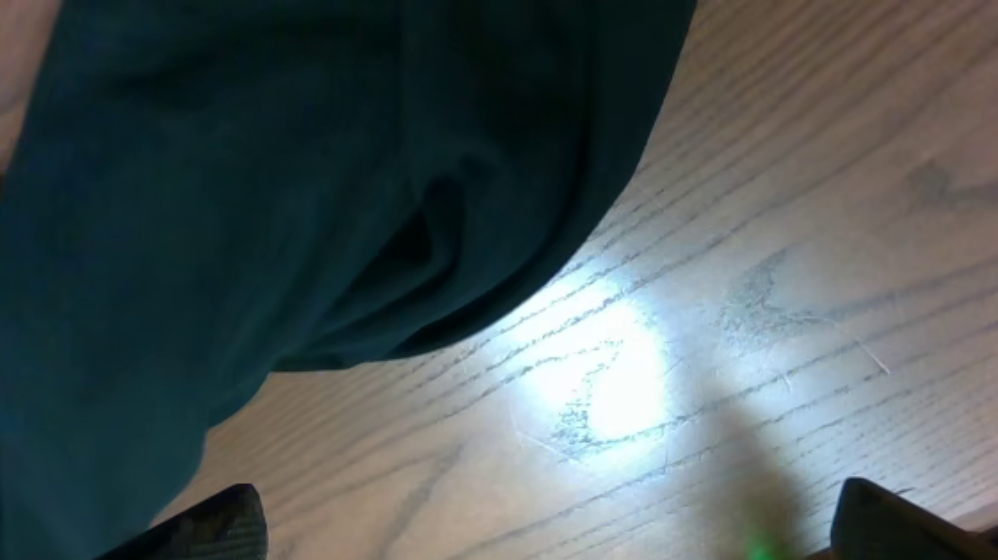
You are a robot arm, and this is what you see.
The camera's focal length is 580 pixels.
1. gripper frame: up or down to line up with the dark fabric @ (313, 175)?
up
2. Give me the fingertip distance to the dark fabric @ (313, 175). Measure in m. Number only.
0.155
